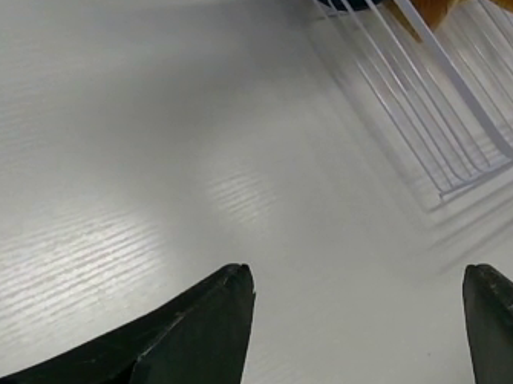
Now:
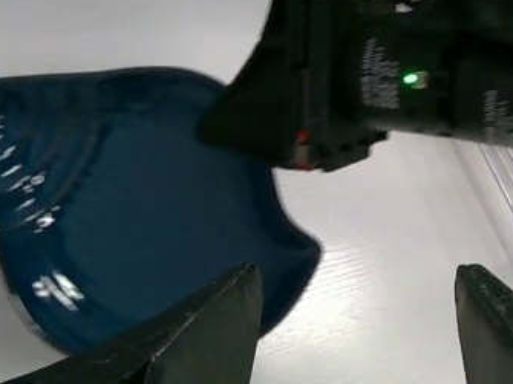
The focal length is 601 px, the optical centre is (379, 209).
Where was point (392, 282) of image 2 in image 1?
[273, 217]
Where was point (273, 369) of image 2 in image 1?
hidden
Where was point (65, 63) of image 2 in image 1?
out of view
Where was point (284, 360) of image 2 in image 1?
hidden
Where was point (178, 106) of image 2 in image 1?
moved
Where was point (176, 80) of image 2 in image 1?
moved
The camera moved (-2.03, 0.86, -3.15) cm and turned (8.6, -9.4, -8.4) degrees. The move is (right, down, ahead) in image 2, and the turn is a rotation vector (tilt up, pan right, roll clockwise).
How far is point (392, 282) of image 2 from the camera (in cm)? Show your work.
In image 1: (273, 217)
Lens distortion: small
Corrected for the turn = (273, 217) rotated by (-8.6, 9.4, 8.4) degrees = (365, 299)
Parallax in x = 365 - 392 = -27 px
Pixels from centre = 365 - 379 = -14 px
Depth = (focal length × move right - pixels from centre × move ahead) / parallax = (601 × (-2.03) - (-14) × (-3.15)) / (-27) = (-1220.03 - 44.1) / (-27) = -1264.13 / (-27) = 46.8 cm
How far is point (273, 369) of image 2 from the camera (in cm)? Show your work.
In image 1: hidden, so can't triangulate
Depth by eye ≈ 39.7 cm
